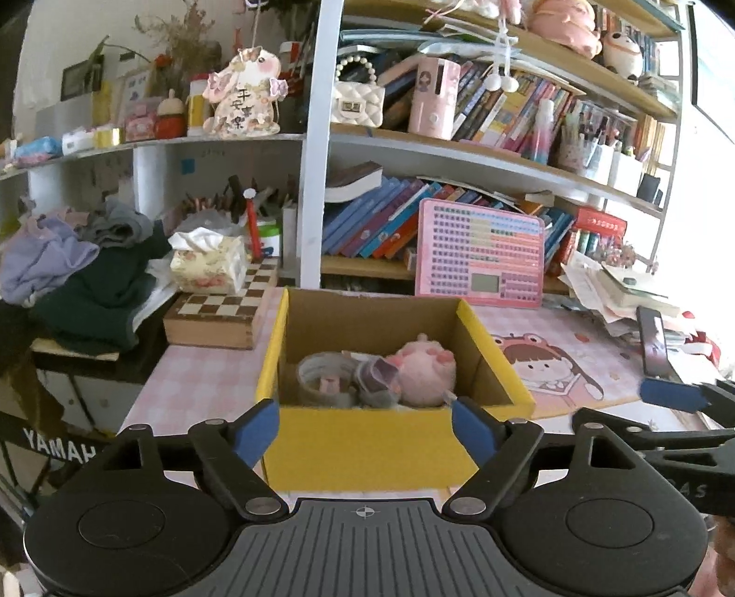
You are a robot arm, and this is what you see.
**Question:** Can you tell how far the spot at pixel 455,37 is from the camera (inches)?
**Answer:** 20.8 inches

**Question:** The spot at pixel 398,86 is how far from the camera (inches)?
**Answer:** 24.4 inches

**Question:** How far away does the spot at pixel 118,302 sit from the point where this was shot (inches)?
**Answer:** 17.7 inches

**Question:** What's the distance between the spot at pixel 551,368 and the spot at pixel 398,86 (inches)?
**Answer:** 24.2 inches

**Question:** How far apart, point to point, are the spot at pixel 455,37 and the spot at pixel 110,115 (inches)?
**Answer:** 36.1 inches

